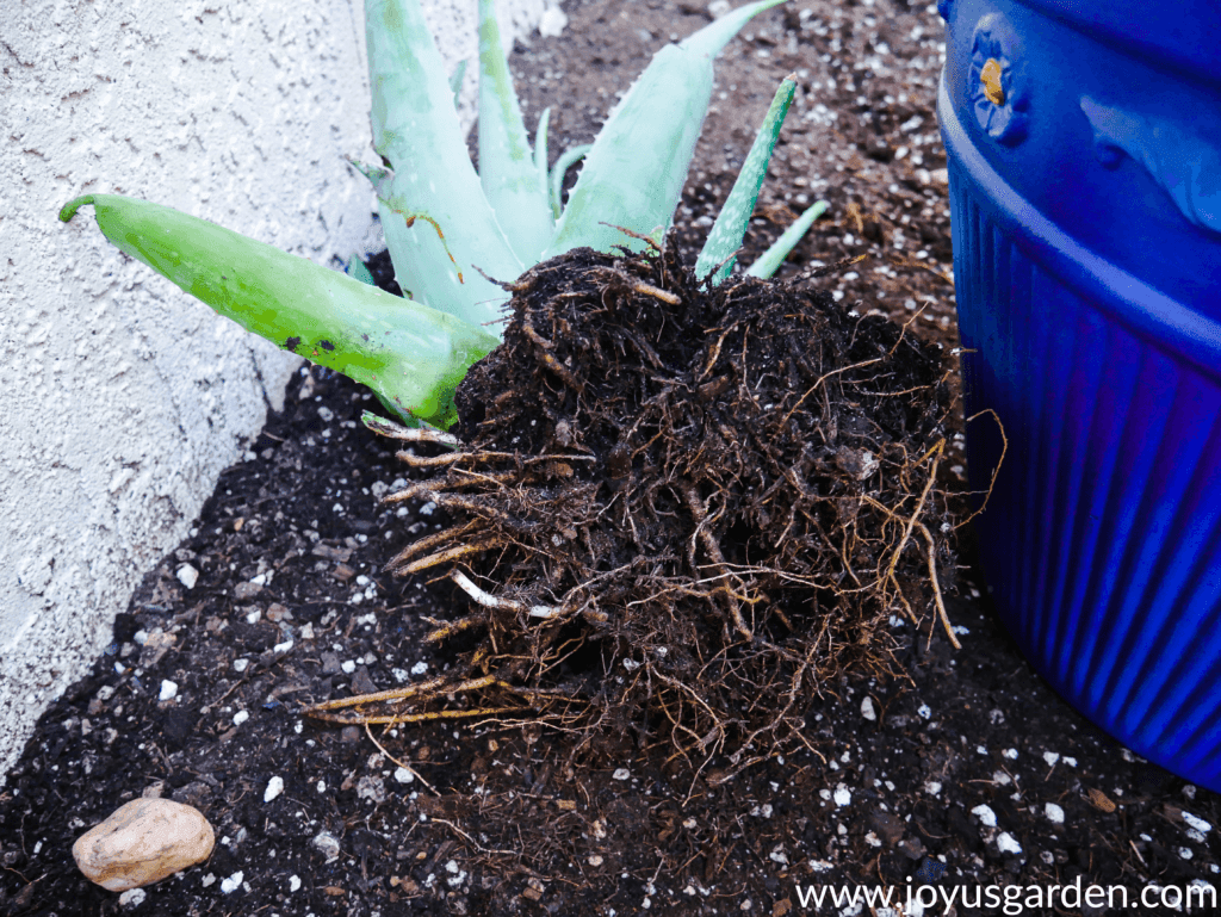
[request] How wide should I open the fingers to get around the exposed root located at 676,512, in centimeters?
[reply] 22.4 cm
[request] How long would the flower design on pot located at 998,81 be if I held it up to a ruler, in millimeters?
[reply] 47 mm
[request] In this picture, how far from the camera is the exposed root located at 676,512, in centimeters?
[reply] 45.3 cm
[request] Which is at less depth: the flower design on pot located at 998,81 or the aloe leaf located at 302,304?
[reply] the flower design on pot
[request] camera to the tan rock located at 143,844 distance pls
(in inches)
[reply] 17.5 in
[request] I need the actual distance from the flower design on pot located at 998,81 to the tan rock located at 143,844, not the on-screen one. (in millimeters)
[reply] 446 mm
